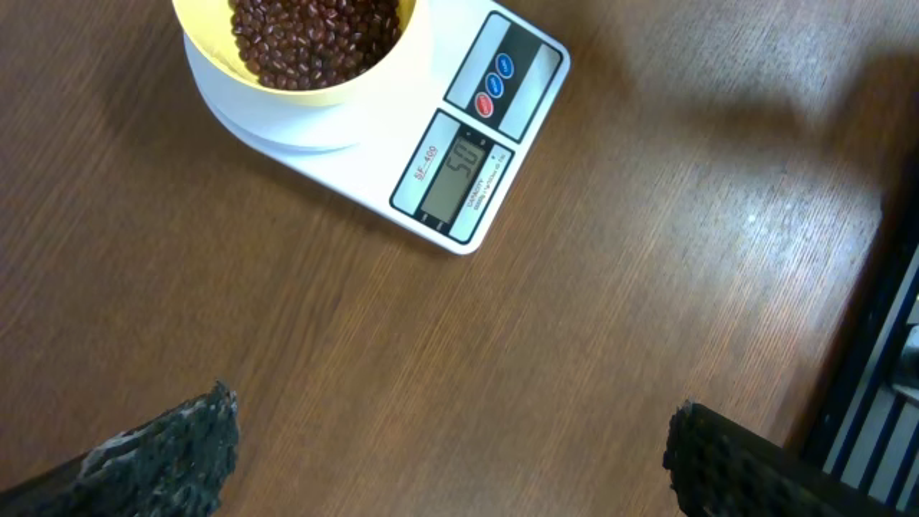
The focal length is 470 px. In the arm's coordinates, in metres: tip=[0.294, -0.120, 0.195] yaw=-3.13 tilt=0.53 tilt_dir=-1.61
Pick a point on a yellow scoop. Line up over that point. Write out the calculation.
Yellow scoop: pixel (206, 23)
Where the gripper would land: (447, 336)
Gap right in the image ≈ -0.125 m
Gap up in the image ≈ 0.161 m
Image right, in the arm's axes = (cos(yaw), sin(yaw)) = (cos(-3.13), sin(-3.13)) = (-1.000, -0.012)
Image up, in the arm's axes = (-sin(yaw), cos(yaw)) = (0.012, -1.000)
Move = gap right × image right + gap up × image up = -0.125 × (-1.000, -0.012) + 0.161 × (0.012, -1.000) = (0.127, -0.160) m
New position = tip + move = (0.294, -0.120) + (0.127, -0.160) = (0.421, -0.280) m
Length of the move = √(0.127² + (-0.160)²) = 0.204 m
Lined up to begin with (within 0.02 m)? 0.204 ≥ 0.02, so no
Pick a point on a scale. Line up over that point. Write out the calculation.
Scale: pixel (417, 150)
Where the gripper would land: (447, 336)
Gap right in the image ≈ -0.021 m
Gap up in the image ≈ 0.114 m
Image right, in the arm's axes = (cos(yaw), sin(yaw)) = (cos(-3.13), sin(-3.13)) = (-1.000, -0.012)
Image up, in the arm's axes = (-sin(yaw), cos(yaw)) = (0.012, -1.000)
Move = gap right × image right + gap up × image up = -0.021 × (-1.000, -0.012) + 0.114 × (0.012, -1.000) = (0.022, -0.114) m
New position = tip + move = (0.294, -0.120) + (0.022, -0.114) = (0.316, -0.234) m
Length of the move = √(0.022² + (-0.114)²) = 0.116 m
Lined up to begin with (within 0.02 m)? 0.116 ≥ 0.02, so no
